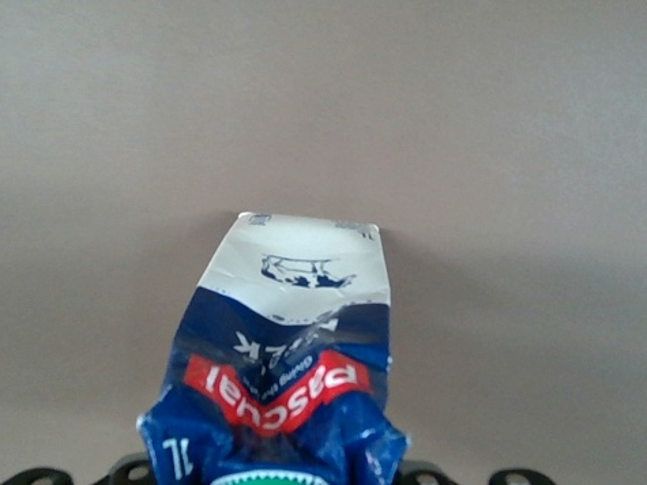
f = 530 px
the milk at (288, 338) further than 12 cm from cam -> yep
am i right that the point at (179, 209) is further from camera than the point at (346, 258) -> yep
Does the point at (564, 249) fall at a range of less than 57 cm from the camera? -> yep
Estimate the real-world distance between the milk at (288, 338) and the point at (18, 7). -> about 26.2 cm
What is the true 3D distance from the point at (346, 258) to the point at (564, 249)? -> about 15.7 cm
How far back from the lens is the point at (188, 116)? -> about 29.4 cm
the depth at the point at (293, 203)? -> about 30.0 cm
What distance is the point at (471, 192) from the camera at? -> about 29.9 cm
